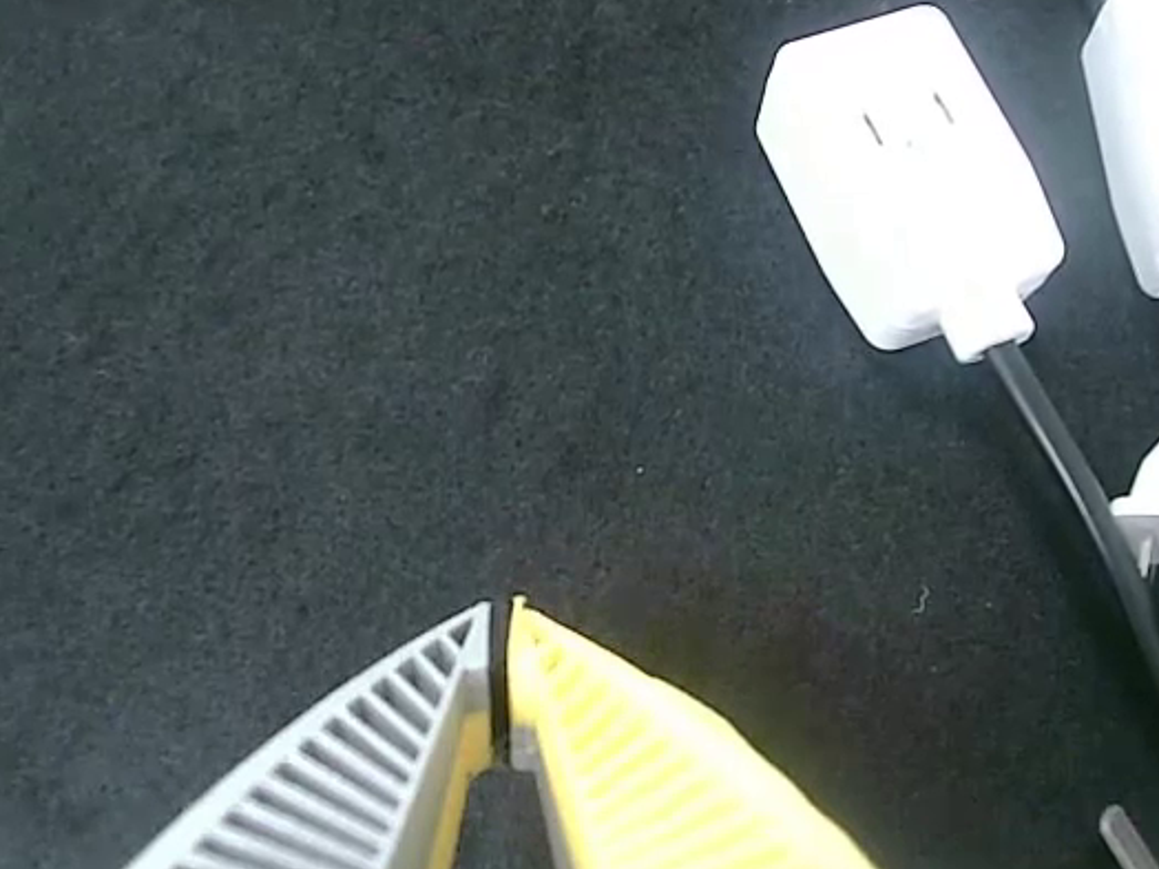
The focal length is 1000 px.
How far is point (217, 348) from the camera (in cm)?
16.7
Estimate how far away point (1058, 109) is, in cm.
17.6
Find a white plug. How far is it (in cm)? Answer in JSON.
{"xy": [912, 186], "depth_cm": 15.2}
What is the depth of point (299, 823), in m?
0.091
